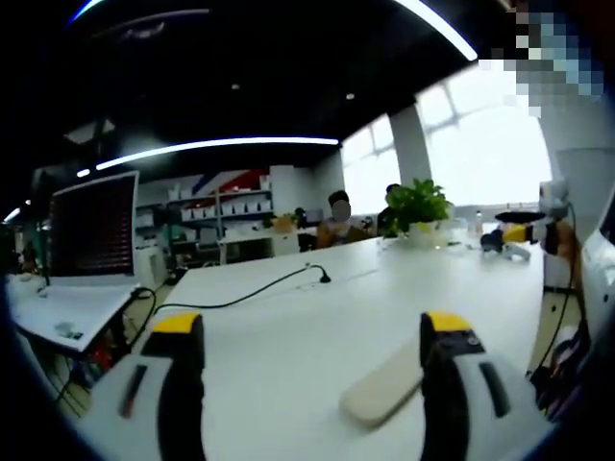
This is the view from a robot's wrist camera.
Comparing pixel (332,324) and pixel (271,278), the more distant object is pixel (271,278).
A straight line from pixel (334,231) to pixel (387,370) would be 1662 mm long.
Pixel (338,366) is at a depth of 234 mm.
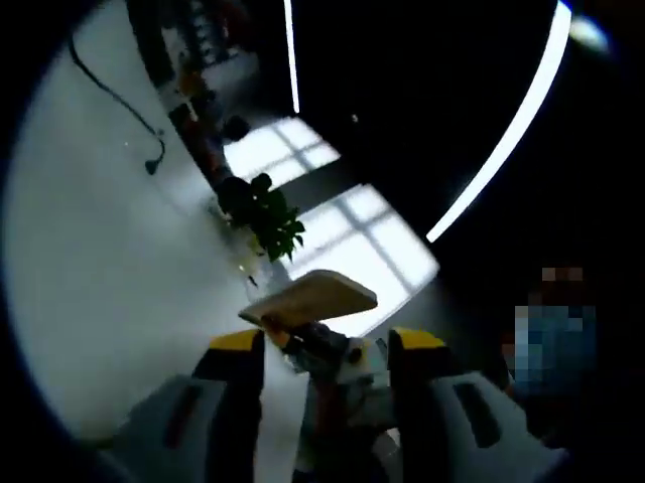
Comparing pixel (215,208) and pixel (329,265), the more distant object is pixel (329,265).
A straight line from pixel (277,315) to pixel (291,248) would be 787 mm long.
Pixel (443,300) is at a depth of 2526 mm.
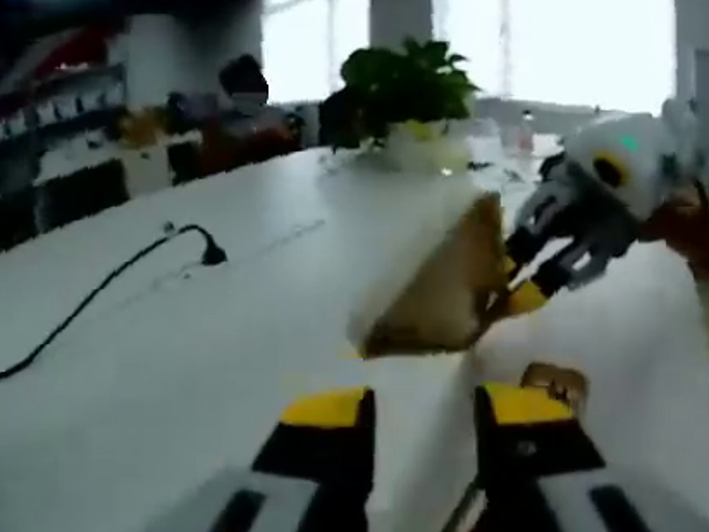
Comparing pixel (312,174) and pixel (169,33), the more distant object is pixel (169,33).
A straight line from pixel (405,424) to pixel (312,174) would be 790 mm long.
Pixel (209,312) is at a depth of 368 mm.
